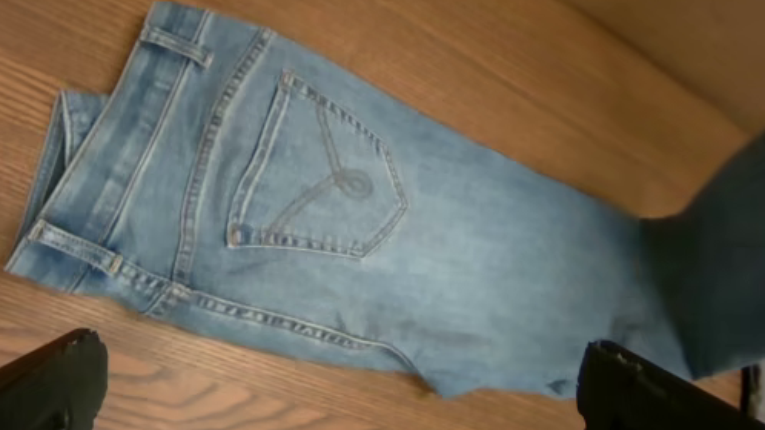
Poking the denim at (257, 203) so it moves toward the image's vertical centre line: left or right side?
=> left
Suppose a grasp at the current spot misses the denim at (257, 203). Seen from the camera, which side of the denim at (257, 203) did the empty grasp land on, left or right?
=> right
